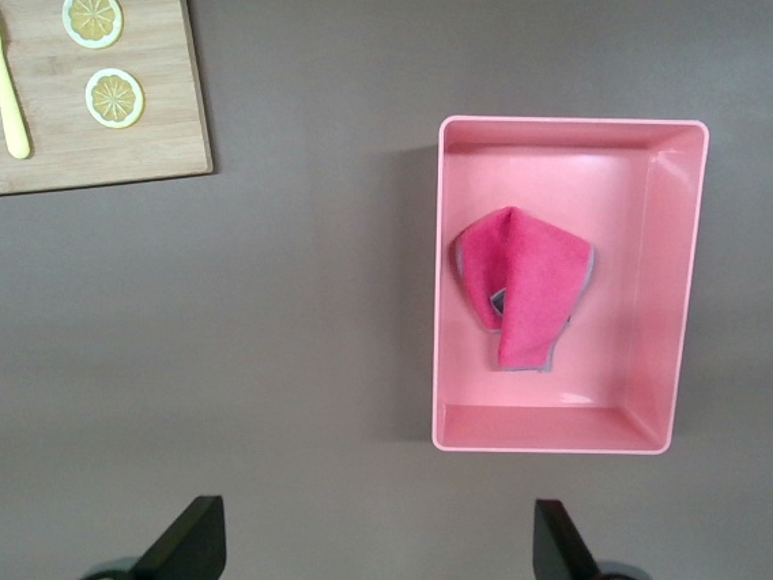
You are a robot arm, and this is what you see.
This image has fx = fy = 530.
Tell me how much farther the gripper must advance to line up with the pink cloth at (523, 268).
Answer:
~40.0 cm
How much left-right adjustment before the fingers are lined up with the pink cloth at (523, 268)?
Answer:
Right: 12.3 cm
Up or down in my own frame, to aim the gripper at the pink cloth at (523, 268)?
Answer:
Up
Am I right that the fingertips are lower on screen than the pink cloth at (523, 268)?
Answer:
Yes
